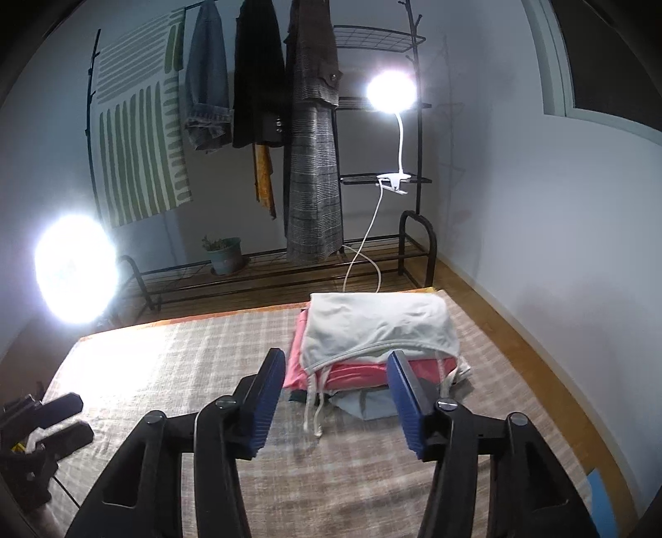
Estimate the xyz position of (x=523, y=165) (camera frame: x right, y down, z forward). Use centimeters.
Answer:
(73.9, -47.1, 69.1)

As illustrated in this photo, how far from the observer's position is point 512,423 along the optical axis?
61 millimetres

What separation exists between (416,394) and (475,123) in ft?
4.328

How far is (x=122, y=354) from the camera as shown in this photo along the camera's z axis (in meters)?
0.450

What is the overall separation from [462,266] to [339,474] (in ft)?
4.219

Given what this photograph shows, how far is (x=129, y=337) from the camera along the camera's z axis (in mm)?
503

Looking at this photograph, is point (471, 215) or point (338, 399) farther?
point (471, 215)

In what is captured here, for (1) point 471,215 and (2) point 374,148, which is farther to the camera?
(2) point 374,148

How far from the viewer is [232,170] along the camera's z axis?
1.251 metres

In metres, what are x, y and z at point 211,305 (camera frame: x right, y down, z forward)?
(-0.595, 0.091, 1.158)

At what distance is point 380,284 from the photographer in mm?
1196

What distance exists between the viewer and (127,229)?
1.224 metres

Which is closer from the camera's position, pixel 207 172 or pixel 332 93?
pixel 332 93

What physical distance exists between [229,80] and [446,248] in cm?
139.6

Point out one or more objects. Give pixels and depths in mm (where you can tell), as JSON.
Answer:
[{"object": "bright ring light", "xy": [74, 269]}, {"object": "potted plant", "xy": [225, 255], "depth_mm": 921}, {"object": "white garment", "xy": [381, 327], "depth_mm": 389}, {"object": "clip lamp", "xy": [391, 95], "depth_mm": 526}, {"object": "clothes rack", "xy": [336, 150]}, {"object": "wall", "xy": [559, 228]}]

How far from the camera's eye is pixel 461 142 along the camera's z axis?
104.5 cm

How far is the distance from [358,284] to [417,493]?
1.071 meters

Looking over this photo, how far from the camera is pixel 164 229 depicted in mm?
1319
